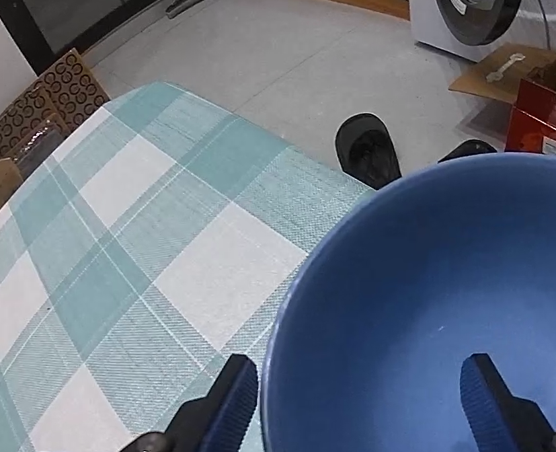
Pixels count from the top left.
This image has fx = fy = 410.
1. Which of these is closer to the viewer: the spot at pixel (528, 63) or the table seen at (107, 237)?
table seen at (107, 237)
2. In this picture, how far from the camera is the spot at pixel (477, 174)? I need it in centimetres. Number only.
14.3
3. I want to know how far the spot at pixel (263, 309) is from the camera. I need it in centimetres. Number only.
22.8
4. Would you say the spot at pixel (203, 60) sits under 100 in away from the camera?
Yes.
